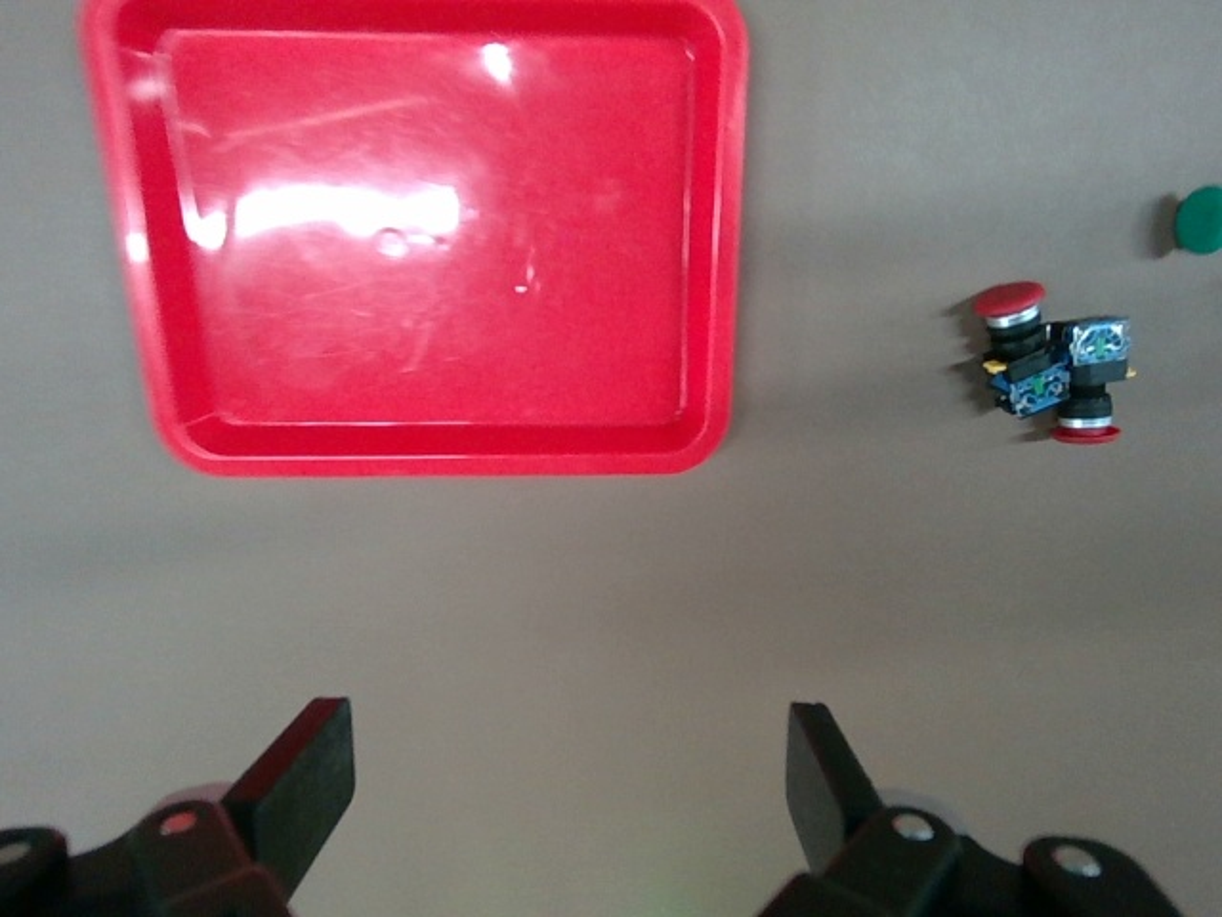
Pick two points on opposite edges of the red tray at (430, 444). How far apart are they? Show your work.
Real size ≈ 33.6 cm
Opposite edges: (119, 238), (739, 238)
Apparent size = 739 - 119 = 620 px
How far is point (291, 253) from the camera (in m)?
0.42
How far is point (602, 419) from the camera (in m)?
0.46
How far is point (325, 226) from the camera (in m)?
0.42
